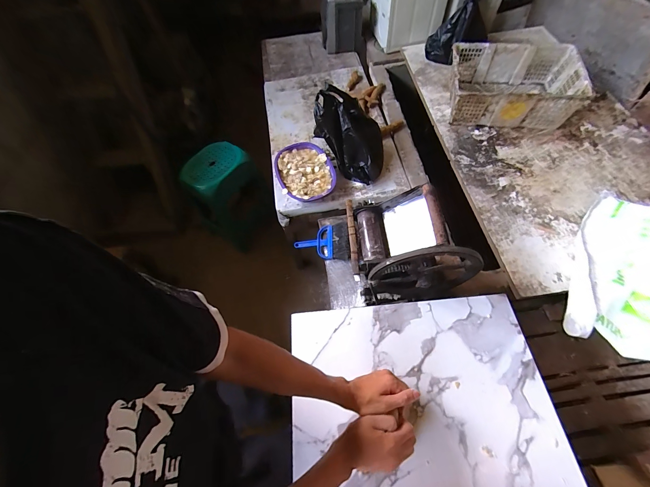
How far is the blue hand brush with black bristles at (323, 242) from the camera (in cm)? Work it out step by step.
Endpoints: (293, 244), (349, 244)
True span ≈ 19.6 cm
Span in pixels = 349 - 293 = 56 px
Focal length ≈ 280 px
Distance from the camera = focal length * true span / span in pixels = 280 * 19.6 / 56 = 98.0 cm
